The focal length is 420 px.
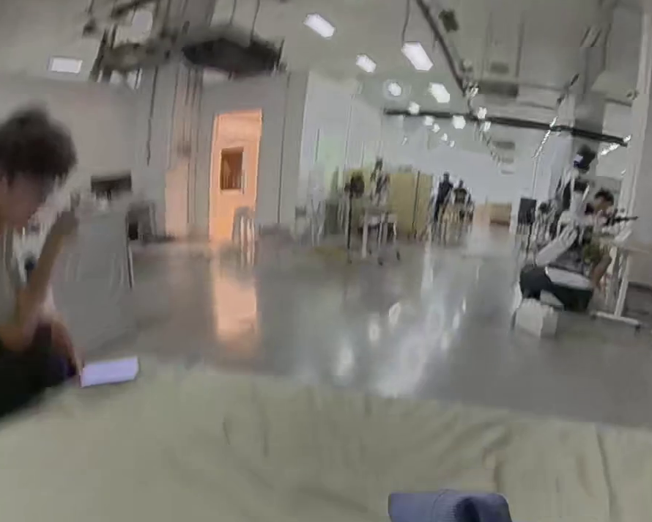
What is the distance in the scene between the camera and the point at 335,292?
12.573 feet

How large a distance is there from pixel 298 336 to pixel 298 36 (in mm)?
6313

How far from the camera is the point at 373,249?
5.993 meters

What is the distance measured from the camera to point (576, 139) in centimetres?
562.0

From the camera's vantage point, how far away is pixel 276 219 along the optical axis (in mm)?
6965

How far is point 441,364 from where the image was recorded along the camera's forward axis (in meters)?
2.186

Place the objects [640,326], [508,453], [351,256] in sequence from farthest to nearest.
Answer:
[351,256] > [640,326] > [508,453]

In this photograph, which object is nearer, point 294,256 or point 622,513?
point 622,513

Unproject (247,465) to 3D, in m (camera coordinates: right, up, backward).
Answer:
(-0.139, -0.304, -0.601)

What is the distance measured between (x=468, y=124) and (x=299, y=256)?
3.454 m

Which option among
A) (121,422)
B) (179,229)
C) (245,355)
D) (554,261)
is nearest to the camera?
(121,422)

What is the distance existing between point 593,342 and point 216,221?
6296 millimetres

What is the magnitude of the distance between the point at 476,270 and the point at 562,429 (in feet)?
14.544

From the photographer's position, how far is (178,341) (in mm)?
2629

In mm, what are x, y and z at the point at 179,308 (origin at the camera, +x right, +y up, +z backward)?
(-1210, -323, -3376)

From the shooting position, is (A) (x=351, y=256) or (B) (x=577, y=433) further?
(A) (x=351, y=256)

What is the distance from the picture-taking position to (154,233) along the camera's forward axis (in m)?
7.112

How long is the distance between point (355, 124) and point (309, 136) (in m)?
0.815

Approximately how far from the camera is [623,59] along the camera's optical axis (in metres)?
5.074

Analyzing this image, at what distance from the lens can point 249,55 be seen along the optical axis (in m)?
6.474

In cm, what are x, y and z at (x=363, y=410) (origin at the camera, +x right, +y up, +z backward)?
(6.5, -28.2, -75.7)

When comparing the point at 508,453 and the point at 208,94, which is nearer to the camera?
the point at 508,453

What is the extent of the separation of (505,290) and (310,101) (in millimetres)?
4580
